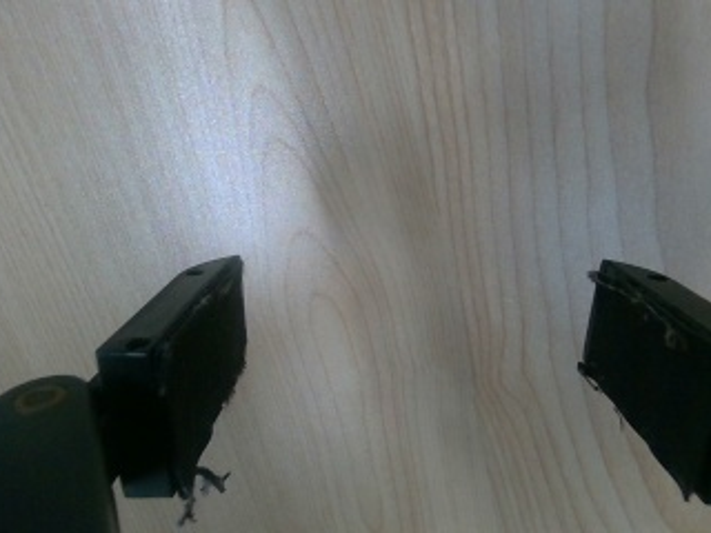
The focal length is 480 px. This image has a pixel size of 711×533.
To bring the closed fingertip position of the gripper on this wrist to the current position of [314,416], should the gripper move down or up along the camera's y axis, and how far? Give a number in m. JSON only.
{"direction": "down", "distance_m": 0.049}

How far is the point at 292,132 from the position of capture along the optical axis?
146 mm

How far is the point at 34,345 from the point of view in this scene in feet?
0.559

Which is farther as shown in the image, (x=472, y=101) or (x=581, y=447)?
(x=581, y=447)

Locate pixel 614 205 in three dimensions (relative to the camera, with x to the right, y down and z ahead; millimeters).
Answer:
(82, -19, 151)

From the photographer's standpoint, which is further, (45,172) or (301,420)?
(301,420)

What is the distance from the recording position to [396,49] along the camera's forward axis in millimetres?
138

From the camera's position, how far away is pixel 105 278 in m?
0.162

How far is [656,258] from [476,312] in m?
0.061

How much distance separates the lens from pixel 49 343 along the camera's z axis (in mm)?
170

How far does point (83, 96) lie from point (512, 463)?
19.3 centimetres

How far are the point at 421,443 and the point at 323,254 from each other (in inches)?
3.21

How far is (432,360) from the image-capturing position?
169mm

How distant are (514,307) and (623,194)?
0.049 metres

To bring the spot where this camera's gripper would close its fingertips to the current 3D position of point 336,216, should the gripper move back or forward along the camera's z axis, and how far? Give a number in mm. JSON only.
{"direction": "forward", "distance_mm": 42}

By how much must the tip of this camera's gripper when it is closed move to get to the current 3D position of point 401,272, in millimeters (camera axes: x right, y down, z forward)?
(3, -5, 47)

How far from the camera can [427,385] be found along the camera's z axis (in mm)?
172

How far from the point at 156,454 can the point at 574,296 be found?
0.452ft

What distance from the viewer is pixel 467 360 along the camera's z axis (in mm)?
169

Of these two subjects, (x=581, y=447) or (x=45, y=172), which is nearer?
(x=45, y=172)

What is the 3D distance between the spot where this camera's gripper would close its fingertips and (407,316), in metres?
0.054

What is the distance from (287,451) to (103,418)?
0.409 feet

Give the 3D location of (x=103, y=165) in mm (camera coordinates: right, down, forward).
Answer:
(-78, -31, 151)

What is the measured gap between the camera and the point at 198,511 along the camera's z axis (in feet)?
0.631

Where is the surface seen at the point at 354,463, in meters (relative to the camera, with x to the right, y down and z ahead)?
(0.000, 0.075, 0.184)
